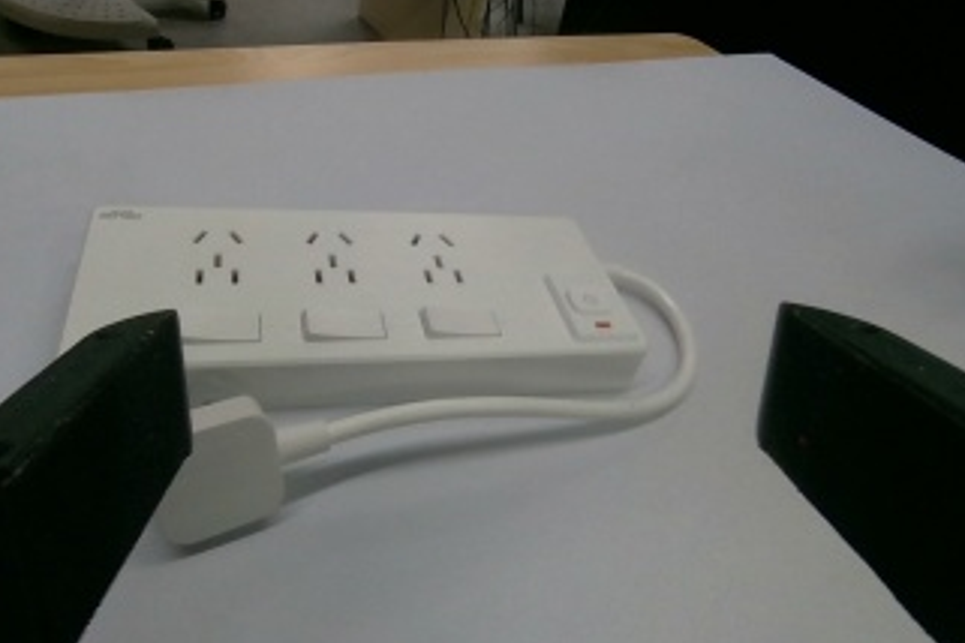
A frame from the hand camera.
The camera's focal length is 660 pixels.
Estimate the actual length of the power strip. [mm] The longest side of the power strip is approximately 210 mm.
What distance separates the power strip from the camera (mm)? The distance between the lens and the power strip is 242 mm.
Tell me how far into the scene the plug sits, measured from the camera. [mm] The plug sits 188 mm from the camera.
